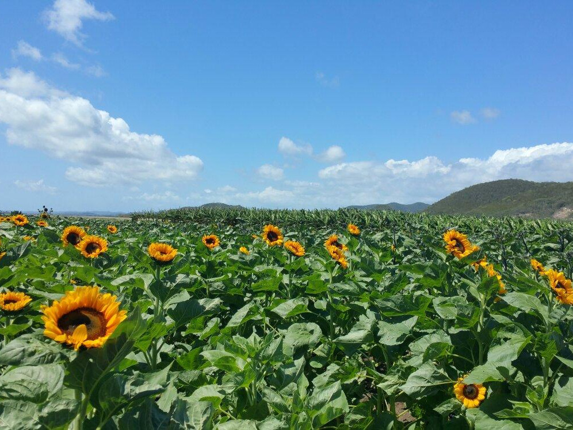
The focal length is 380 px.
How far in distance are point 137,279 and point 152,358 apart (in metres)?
0.52

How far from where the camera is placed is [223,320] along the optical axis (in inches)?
126

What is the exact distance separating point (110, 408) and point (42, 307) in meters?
0.34

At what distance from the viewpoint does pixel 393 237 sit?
714 centimetres

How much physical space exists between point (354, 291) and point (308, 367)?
0.59 metres

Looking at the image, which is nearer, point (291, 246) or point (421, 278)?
point (421, 278)

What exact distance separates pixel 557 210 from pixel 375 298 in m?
92.5

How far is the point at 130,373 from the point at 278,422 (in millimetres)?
657

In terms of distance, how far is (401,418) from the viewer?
107 inches

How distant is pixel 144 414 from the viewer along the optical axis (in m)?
1.02

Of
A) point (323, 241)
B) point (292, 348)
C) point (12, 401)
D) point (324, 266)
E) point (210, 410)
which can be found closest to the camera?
point (12, 401)

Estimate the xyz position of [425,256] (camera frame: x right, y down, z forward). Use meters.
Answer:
(1.58, 0.47, 4.29)

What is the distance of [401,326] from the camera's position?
2.09m

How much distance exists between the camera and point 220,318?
10.6ft

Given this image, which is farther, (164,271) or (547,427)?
(164,271)

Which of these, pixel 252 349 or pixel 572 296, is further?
pixel 572 296

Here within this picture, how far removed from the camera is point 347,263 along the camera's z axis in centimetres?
383

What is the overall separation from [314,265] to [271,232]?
156cm

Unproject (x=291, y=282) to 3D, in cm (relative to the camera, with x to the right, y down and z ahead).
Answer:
(5, 61, 338)

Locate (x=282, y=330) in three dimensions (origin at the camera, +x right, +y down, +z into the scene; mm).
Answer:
(-23, 752, 2467)

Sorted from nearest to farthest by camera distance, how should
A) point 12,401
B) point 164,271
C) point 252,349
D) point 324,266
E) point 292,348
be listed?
point 12,401 → point 252,349 → point 292,348 → point 164,271 → point 324,266

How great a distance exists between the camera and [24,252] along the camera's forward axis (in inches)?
110

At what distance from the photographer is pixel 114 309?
3.76 ft
